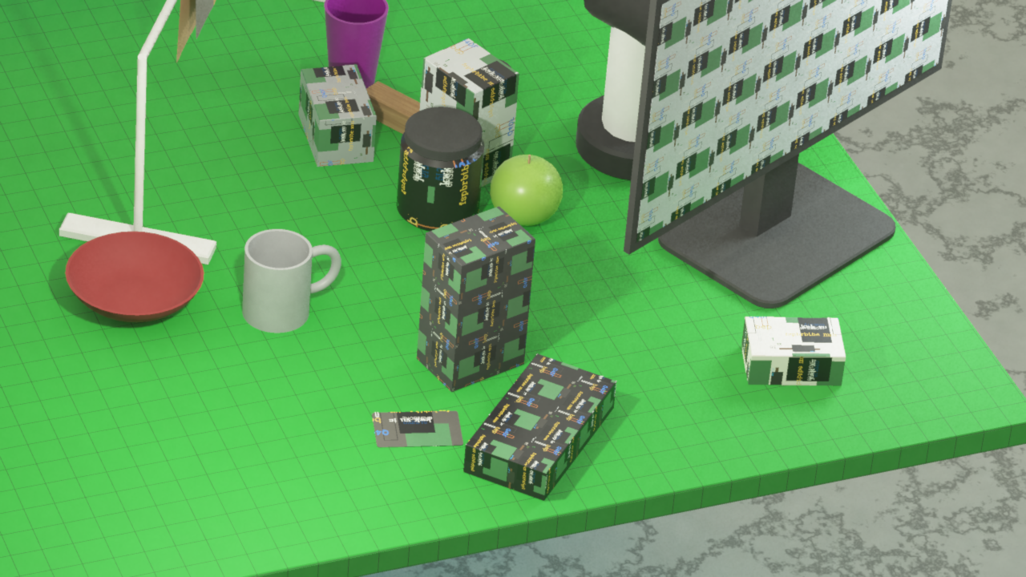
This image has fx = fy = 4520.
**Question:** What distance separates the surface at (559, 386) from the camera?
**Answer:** The range from the camera to the surface at (559, 386) is 4.48 metres.

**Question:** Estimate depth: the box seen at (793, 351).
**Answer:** Looking through the camera, the box seen at (793, 351) is about 4.55 metres away.

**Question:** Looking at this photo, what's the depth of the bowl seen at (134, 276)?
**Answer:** The bowl seen at (134, 276) has a depth from the camera of 4.63 metres.

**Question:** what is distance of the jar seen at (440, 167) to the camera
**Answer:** The jar seen at (440, 167) is at a depth of 4.67 metres.

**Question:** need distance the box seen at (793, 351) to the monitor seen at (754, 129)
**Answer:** Between the box seen at (793, 351) and the monitor seen at (754, 129), the distance is 0.24 metres.

